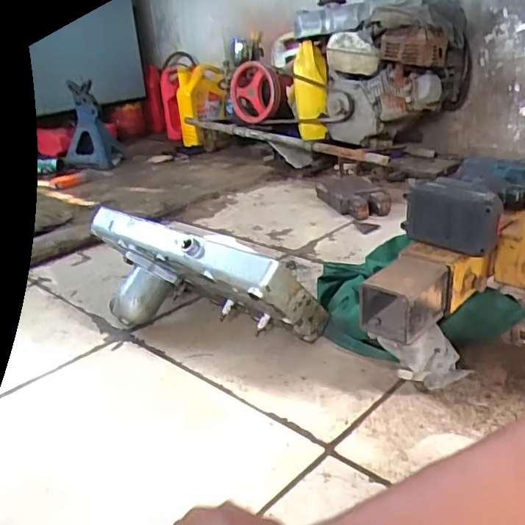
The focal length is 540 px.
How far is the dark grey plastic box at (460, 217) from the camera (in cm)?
65.9
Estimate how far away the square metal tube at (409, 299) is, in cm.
63.9
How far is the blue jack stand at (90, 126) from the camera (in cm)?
181.3
